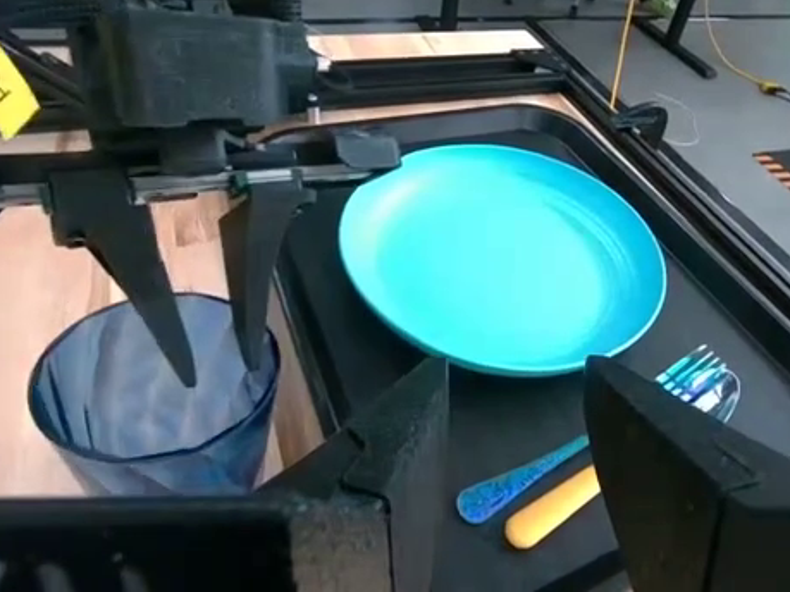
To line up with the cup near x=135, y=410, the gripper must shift left.
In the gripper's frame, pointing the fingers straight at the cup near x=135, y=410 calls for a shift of 156 millimeters to the left and 81 millimeters down.
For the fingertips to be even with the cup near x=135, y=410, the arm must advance 108 millimeters.
